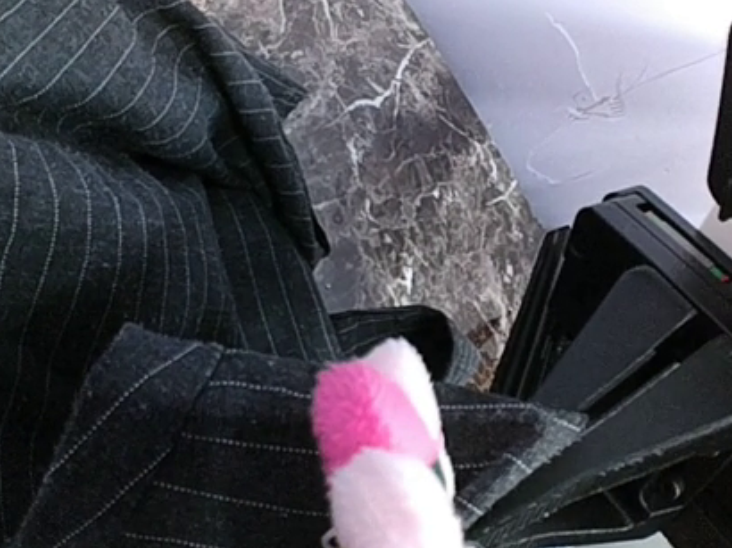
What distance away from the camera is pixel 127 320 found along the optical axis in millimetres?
165

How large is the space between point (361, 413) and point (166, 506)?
0.051 meters

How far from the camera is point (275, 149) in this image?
0.243 metres

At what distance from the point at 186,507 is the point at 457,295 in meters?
0.371

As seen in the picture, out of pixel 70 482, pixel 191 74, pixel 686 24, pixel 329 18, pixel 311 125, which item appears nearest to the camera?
pixel 70 482

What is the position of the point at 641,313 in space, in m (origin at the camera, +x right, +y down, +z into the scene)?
(0.061, 0.009, 0.127)

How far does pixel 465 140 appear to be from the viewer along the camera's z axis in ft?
1.796

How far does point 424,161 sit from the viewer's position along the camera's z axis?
0.473m

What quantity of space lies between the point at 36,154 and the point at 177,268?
62 millimetres

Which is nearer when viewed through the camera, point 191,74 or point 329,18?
point 191,74

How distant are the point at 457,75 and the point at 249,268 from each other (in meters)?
0.446

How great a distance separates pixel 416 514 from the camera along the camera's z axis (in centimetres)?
5.4

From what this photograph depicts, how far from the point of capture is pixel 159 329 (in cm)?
17.9

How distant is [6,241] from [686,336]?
15.8 centimetres

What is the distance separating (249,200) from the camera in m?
0.251

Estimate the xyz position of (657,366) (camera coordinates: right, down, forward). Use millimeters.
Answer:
(71, 23, 137)

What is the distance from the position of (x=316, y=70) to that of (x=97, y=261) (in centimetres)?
29.0

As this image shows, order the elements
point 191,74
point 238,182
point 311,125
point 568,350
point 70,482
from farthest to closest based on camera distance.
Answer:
point 311,125, point 238,182, point 191,74, point 568,350, point 70,482

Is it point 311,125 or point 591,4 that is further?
point 591,4

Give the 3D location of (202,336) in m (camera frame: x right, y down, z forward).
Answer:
(-0.056, 0.021, 0.204)

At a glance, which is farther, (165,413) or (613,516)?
(613,516)

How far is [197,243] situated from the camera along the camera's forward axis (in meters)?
0.198

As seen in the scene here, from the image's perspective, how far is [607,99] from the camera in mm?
582
